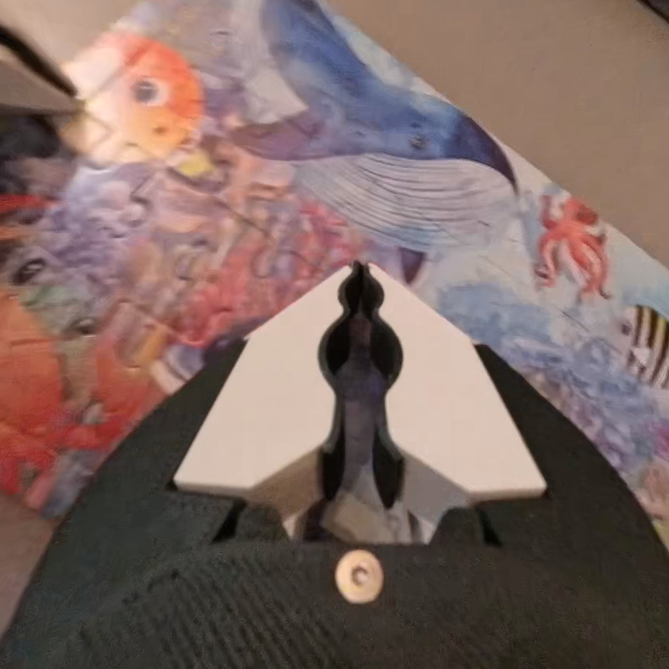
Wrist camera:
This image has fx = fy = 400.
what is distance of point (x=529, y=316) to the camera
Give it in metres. Roughly 0.172 m.
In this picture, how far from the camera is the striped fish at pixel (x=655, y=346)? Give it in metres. The depth is 0.184 m.
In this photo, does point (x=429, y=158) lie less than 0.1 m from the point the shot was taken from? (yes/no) No.
